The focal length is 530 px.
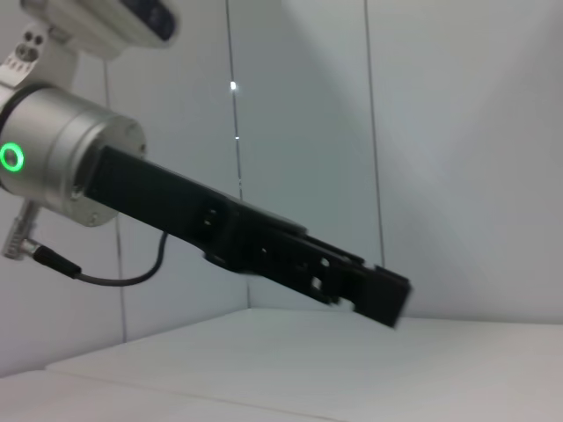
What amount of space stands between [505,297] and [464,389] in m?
0.425

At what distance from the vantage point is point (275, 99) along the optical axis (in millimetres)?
1297

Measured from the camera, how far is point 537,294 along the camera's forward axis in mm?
1006

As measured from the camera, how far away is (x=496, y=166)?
1.029 m

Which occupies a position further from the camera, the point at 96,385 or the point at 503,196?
the point at 503,196

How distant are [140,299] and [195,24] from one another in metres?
0.651

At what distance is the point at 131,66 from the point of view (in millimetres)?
1120

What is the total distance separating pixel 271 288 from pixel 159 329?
1.009ft

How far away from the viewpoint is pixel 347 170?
3.945ft

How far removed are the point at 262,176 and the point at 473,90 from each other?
0.532m

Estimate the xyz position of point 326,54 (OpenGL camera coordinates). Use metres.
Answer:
(0.090, 0.359, -1.218)

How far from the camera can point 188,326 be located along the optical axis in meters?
1.208

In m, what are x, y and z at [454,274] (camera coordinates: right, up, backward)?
(0.338, -0.126, -1.085)

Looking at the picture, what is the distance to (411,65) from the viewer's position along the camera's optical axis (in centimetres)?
110.9

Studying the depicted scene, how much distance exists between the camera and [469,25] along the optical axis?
104.6 cm

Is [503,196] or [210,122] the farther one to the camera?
[210,122]

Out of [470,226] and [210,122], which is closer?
[470,226]
